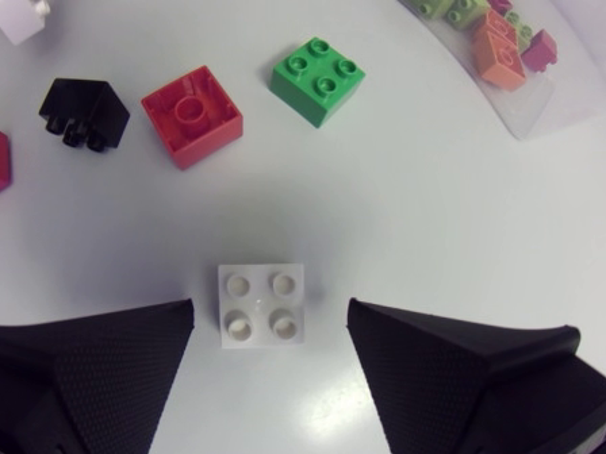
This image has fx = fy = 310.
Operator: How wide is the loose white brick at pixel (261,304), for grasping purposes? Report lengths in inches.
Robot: About 1.2in, judging by the image.
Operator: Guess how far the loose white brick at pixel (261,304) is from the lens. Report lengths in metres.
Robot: The depth is 0.109m.
